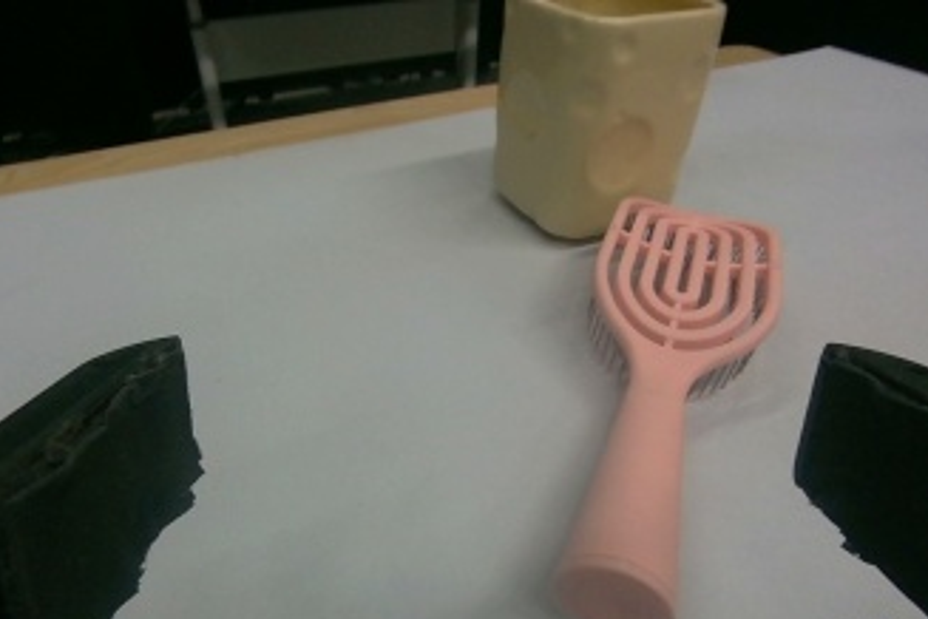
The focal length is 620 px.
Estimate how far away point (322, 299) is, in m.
0.29
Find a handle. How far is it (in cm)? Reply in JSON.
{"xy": [620, 569], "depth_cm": 15.1}
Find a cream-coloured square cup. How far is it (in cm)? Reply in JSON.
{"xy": [605, 61], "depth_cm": 26.2}
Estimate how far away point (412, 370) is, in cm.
25.3
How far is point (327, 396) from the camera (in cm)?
24.2
